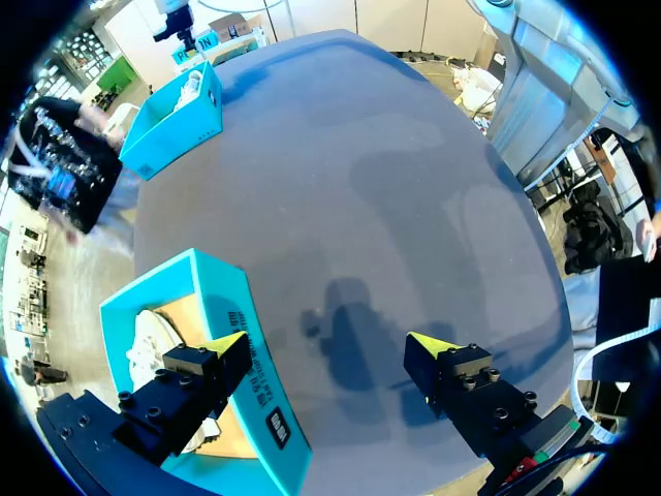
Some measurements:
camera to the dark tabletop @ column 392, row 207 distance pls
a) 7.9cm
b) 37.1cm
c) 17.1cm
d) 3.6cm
b
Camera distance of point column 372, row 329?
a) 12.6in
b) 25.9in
a
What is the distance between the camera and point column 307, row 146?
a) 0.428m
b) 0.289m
a
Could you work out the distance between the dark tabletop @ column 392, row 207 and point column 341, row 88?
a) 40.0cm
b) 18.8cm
a
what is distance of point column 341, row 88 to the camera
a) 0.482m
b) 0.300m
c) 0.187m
a
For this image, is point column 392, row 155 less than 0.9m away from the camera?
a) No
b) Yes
b
